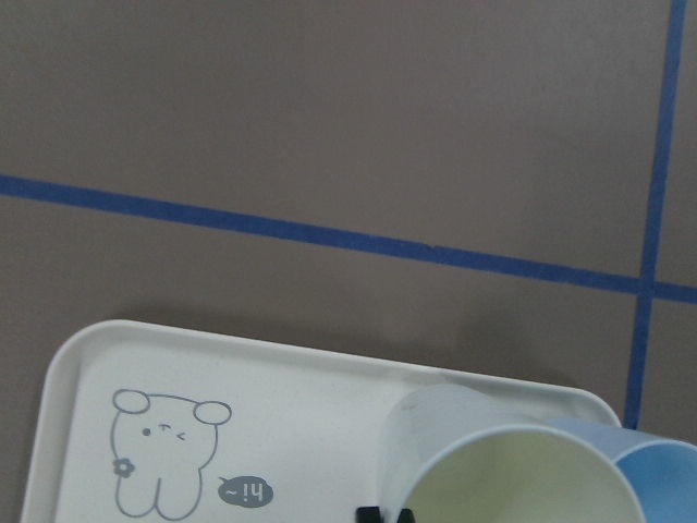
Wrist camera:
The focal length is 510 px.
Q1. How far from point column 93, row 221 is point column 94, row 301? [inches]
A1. 1.6 inches

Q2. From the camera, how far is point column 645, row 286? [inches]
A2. 11.8 inches

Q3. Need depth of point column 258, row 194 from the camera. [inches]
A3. 10.8 inches

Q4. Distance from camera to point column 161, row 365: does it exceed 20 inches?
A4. no

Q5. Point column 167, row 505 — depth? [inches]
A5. 10.1 inches

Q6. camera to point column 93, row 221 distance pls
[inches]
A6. 10.3 inches

